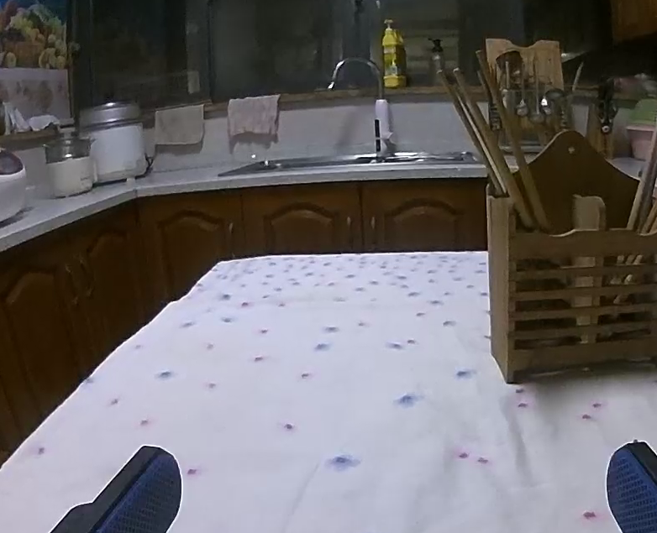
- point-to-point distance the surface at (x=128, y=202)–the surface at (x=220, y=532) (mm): 1435
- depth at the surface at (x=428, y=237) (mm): 1442
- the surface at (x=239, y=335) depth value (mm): 489
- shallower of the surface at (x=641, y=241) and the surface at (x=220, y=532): surface at (x=220, y=532)
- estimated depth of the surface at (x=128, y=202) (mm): 1517
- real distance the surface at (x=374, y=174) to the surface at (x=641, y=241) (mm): 1102
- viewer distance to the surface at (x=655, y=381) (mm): 334
